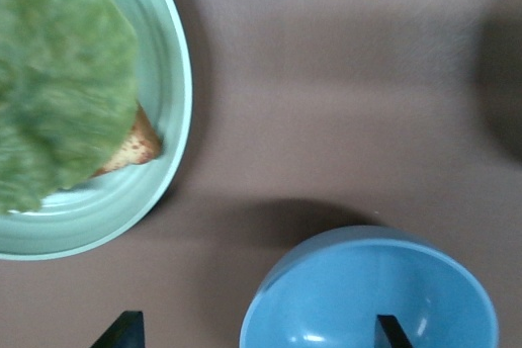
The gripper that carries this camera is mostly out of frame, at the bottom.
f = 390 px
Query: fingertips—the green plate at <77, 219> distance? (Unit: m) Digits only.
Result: 0.134
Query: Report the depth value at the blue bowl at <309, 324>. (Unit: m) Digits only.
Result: 0.258
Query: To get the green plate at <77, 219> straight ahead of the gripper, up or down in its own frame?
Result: up
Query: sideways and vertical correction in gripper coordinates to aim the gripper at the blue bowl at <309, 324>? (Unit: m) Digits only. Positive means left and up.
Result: -0.026, -0.036
